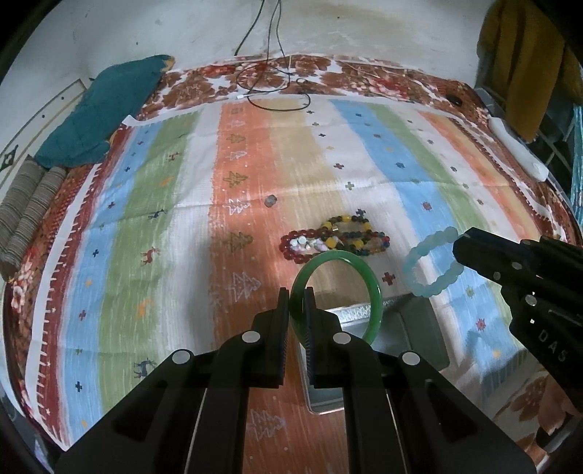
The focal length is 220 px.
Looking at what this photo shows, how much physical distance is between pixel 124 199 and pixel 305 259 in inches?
14.43

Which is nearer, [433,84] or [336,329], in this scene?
[336,329]

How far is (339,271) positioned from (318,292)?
40 millimetres

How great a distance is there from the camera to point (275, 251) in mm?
294

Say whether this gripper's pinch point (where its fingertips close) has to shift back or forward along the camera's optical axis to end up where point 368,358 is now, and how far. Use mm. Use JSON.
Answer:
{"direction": "back", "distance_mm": 65}

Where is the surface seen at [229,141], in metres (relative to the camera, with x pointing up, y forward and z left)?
(0.212, 0.432, 0.142)

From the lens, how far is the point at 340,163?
405mm

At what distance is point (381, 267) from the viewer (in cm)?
29.1

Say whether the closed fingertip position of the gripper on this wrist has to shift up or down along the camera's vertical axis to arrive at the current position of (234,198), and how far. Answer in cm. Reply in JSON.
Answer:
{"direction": "up", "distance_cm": 10.2}

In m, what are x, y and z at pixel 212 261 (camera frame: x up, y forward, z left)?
(-0.027, 0.278, 0.109)

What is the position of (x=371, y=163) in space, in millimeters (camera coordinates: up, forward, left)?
(154, 411, -152)

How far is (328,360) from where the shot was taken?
0.233 ft

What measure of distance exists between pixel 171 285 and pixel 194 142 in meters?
0.34

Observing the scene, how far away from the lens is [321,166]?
1.304 feet

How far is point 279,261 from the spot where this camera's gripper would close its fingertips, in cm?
15.8

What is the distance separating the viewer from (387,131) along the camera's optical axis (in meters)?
0.50

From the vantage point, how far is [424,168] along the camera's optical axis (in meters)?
0.42

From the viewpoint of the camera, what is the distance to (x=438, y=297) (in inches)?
10.19

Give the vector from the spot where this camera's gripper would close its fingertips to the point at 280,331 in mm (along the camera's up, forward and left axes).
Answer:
(-1, -48, 5)

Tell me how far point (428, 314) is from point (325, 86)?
75.6 centimetres

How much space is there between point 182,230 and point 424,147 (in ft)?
1.91

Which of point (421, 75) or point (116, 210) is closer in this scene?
point (116, 210)

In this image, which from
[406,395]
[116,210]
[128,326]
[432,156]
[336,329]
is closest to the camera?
[406,395]

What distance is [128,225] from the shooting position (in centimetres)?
30.6

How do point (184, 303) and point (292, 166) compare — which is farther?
point (292, 166)

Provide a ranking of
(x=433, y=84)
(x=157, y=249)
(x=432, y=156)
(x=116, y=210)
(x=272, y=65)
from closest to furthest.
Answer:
(x=157, y=249) → (x=116, y=210) → (x=432, y=156) → (x=272, y=65) → (x=433, y=84)

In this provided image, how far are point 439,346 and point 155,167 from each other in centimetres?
55.4
